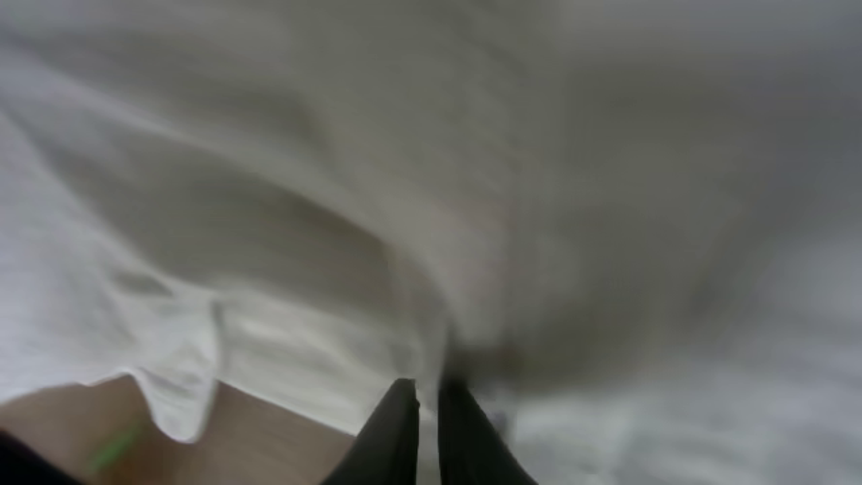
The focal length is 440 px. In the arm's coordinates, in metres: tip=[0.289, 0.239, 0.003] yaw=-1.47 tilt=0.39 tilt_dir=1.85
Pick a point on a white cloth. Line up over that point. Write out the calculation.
White cloth: pixel (321, 179)
Where the gripper would land: (446, 362)
Error right in the picture: about -0.029 m
Error up in the picture: about 0.043 m
Picture right, in the arm's axes = (cos(yaw), sin(yaw)) = (cos(-1.47), sin(-1.47)) = (0.101, -0.995)
Picture up, in the arm's axes = (-sin(yaw), cos(yaw)) = (0.995, 0.101)
Move = error right * picture right + error up * picture up = -0.029 * (0.101, -0.995) + 0.043 * (0.995, 0.101) = (0.040, 0.033) m
New position = tip + move = (0.289, 0.239) + (0.040, 0.033) = (0.329, 0.272) m
Distance to move = sqrt(0.040^2 + 0.033^2) = 0.052 m
Lined up before the move (within 0.02 m)? 0.052 >= 0.02, so no
